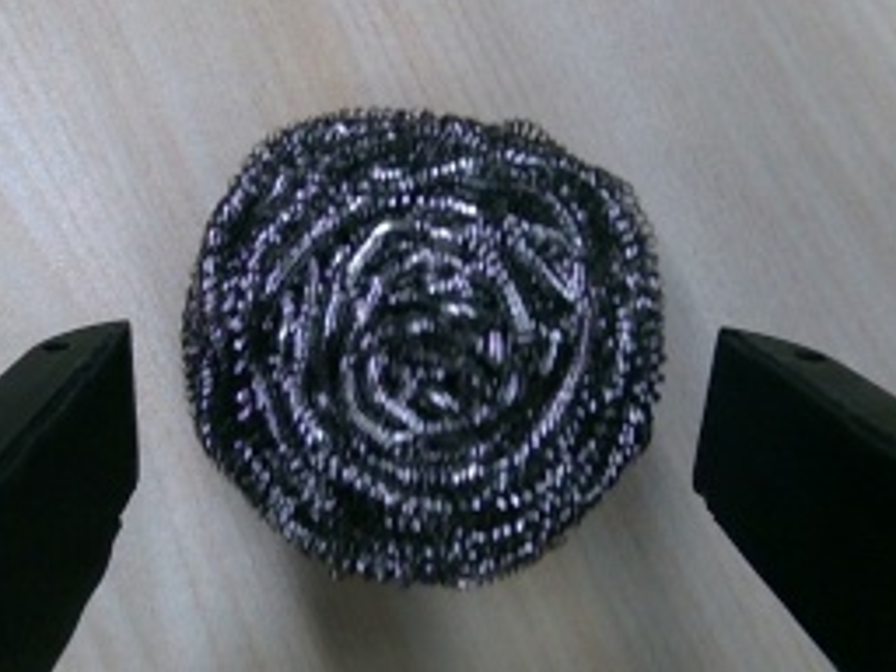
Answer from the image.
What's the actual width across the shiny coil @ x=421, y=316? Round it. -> ~2 inches
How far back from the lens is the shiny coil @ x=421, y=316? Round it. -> ~3 inches
